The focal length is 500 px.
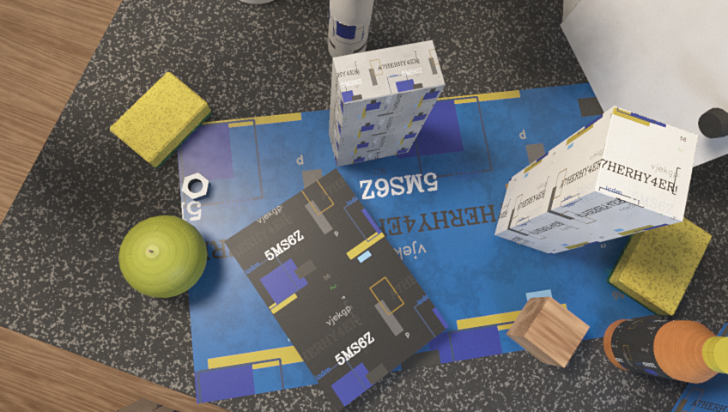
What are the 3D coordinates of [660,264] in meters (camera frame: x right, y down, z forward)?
(0.326, 0.065, 0.555)

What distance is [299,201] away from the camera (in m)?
0.535

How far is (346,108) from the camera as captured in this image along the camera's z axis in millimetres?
411

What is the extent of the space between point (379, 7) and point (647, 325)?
1.532 feet

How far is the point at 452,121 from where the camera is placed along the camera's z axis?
23.59 inches

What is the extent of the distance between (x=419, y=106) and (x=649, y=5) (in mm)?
264

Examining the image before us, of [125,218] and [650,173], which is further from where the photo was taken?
[125,218]

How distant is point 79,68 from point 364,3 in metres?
1.340

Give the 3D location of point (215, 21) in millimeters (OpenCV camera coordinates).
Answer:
(-177, -221, 602)

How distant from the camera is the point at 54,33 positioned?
152.7 cm

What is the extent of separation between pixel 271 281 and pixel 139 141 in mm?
205

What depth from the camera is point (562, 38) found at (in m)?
0.638

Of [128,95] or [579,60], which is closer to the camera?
[128,95]

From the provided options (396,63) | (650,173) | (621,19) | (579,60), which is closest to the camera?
(650,173)

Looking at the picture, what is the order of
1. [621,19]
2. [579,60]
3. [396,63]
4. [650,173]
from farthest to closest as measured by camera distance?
[579,60] → [621,19] → [396,63] → [650,173]

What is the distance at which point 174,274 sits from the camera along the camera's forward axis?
47.1 cm

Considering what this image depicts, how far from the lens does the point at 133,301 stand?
52.8 centimetres

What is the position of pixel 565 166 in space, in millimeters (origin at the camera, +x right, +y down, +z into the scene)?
(174, -34, 435)

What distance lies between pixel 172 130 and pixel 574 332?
18.42 inches

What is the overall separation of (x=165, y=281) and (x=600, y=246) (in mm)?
473

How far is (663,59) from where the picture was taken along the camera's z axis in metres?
0.507

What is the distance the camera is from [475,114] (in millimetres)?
604
